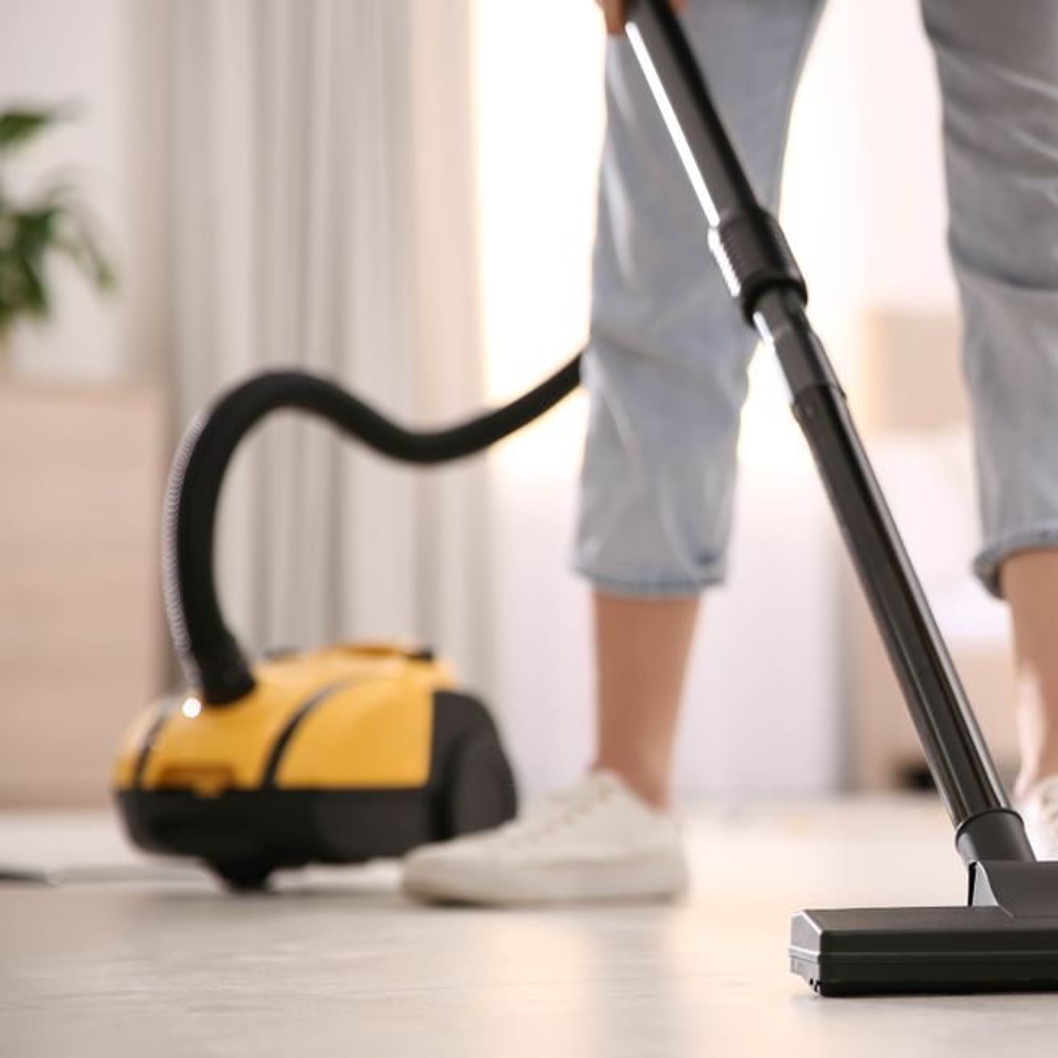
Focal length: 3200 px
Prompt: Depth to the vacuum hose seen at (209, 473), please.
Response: 8.6ft.

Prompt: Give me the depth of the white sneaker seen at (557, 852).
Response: 7.9ft.

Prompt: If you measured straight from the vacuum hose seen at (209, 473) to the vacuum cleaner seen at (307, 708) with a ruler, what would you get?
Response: 0.7ft.

